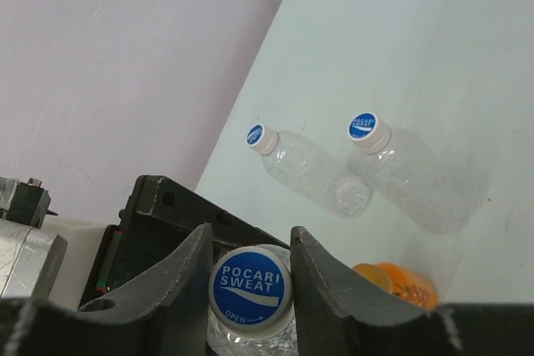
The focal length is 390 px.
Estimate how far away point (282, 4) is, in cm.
89.0
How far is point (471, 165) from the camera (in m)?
0.46
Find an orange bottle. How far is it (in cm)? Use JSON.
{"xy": [393, 278], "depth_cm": 38.6}
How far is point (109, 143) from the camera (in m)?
0.78
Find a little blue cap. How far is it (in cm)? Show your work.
Location: (249, 282)
Edge pixels: (245, 246), (254, 330)
Size in the image = sqrt((254 - 245)^2 + (330 - 246)^2) = 84 px
Actual size ≈ 2.8 cm
Distance from the camera = focal length * actual size / size in the image = 390 * 2.8 / 84 = 13.0 cm
